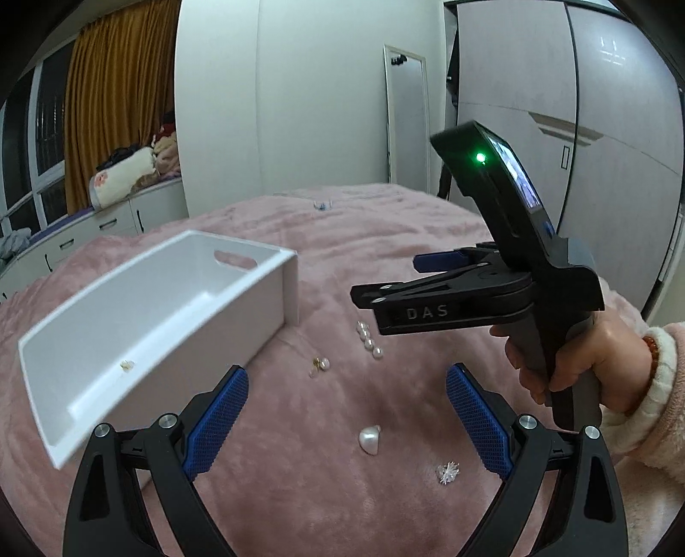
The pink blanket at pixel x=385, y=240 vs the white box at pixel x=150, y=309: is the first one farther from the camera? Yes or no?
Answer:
yes
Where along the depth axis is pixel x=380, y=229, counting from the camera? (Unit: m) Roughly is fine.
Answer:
0.52 m
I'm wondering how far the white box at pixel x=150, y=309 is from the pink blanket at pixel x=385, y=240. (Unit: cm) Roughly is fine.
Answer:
41 cm
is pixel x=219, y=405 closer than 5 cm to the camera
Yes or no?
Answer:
no
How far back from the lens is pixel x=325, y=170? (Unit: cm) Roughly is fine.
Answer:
134 cm
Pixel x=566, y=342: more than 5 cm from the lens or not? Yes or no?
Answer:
yes
